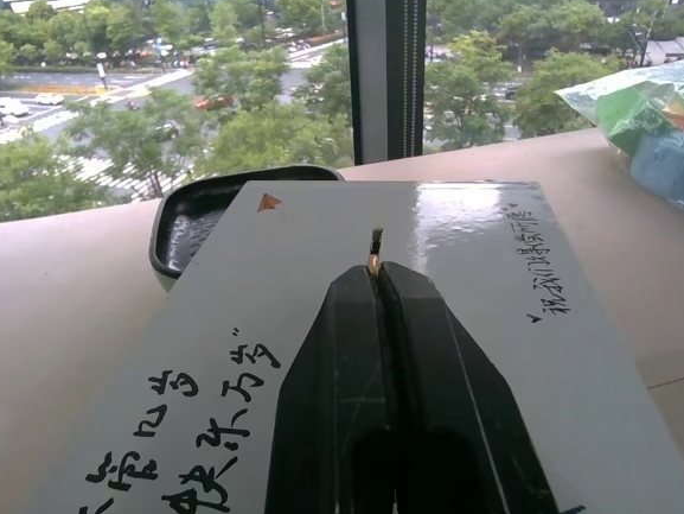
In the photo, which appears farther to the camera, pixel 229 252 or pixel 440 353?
pixel 229 252

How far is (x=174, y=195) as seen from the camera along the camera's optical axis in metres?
0.391

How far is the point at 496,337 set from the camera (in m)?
0.110

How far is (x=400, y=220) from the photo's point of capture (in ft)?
0.525

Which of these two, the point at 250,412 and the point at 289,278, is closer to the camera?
the point at 250,412

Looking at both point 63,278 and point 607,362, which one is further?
point 63,278

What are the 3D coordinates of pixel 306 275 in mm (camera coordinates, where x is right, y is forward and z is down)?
(-10, 137, 6)

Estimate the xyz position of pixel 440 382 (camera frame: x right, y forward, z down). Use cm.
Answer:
(1.3, 6.3, 1.7)

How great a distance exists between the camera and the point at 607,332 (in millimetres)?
113

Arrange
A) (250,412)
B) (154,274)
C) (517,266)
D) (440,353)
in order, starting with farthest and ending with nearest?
(154,274) > (517,266) > (250,412) > (440,353)

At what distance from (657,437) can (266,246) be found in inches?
4.40

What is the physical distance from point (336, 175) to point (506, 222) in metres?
0.246

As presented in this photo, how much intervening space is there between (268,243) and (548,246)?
3.47 inches

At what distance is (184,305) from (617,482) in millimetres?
106

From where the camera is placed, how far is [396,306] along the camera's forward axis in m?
0.078

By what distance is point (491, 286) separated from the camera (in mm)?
126

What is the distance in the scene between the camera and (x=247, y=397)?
0.097 meters

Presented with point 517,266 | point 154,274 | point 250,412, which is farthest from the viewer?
point 154,274

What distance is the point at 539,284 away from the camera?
128 millimetres

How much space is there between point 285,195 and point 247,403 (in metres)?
0.097

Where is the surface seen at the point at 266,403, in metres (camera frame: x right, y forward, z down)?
(-0.016, 0.095, 0.030)

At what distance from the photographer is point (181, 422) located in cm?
9.2

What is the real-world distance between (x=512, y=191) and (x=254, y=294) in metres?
0.103
